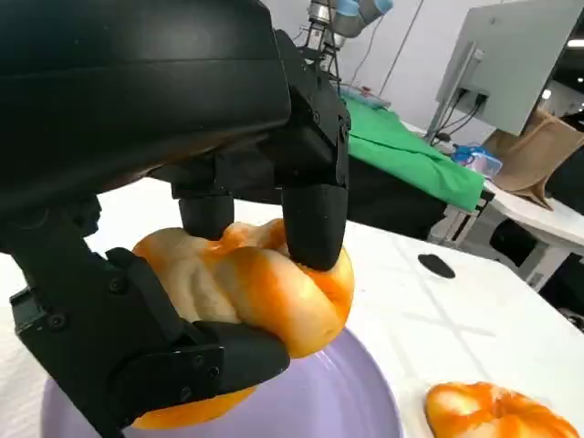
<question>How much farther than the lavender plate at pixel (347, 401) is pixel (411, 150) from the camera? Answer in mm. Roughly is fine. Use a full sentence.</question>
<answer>The depth of pixel (411, 150) exceeds that of the lavender plate at pixel (347, 401) by 526 mm.</answer>
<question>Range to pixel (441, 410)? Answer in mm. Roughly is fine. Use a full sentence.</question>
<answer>Measured from the camera, pixel (441, 410) is 250 mm away.</answer>
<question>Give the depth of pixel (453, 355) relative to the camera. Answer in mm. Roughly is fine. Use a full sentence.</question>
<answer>Seen from the camera, pixel (453, 355) lies at a depth of 349 mm.</answer>
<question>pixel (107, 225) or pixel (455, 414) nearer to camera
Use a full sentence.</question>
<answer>Checking pixel (107, 225) against pixel (455, 414), the one with less depth is pixel (455, 414).</answer>
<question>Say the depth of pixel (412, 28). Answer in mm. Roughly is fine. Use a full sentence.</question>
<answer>The depth at pixel (412, 28) is 1878 mm.</answer>
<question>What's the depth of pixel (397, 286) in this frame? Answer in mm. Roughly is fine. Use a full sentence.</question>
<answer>The depth of pixel (397, 286) is 436 mm.</answer>
